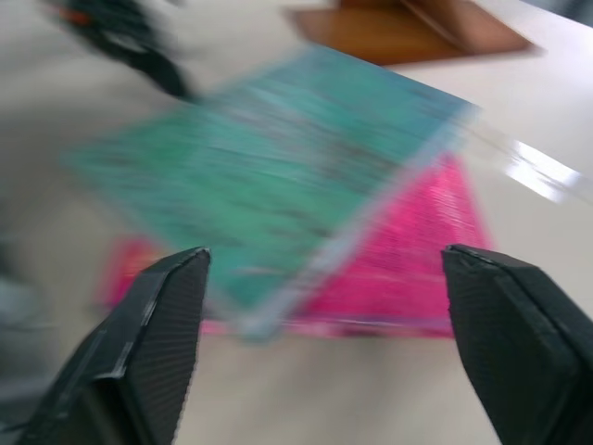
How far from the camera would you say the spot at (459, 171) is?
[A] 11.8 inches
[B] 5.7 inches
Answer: A
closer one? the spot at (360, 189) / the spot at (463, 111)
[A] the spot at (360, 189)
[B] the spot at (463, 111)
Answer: A
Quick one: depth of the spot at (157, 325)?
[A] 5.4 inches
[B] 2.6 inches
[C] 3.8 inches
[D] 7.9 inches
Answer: B
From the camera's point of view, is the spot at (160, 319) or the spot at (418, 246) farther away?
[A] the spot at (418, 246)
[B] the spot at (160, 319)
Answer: A
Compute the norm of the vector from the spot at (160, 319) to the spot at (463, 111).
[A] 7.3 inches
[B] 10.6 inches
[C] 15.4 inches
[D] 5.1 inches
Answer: B
